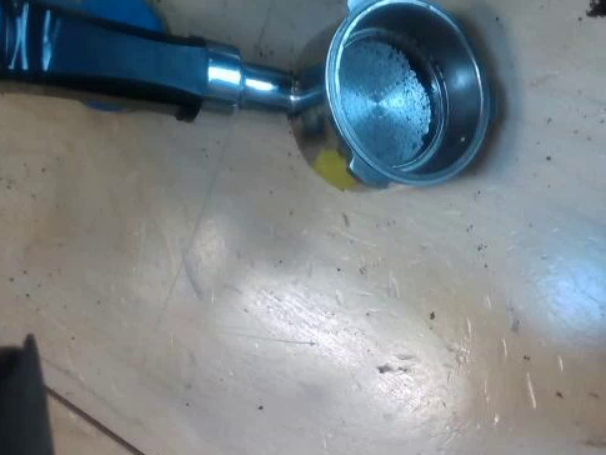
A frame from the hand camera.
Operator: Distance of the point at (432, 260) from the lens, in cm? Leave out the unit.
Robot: 27.0
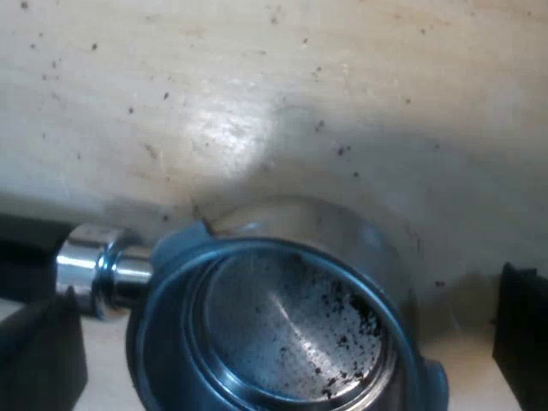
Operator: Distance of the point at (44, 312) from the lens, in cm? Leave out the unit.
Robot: 8.8
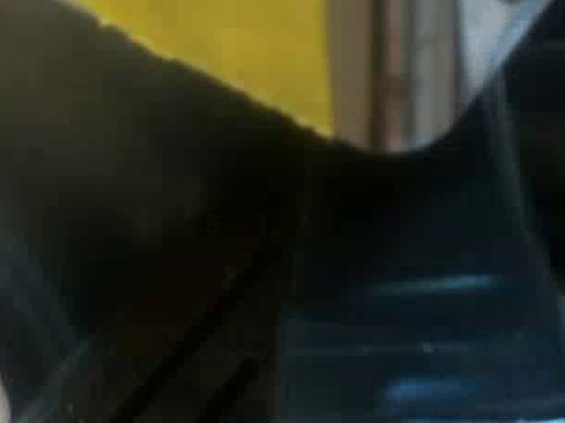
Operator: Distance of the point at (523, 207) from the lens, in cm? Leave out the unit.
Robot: 10.7
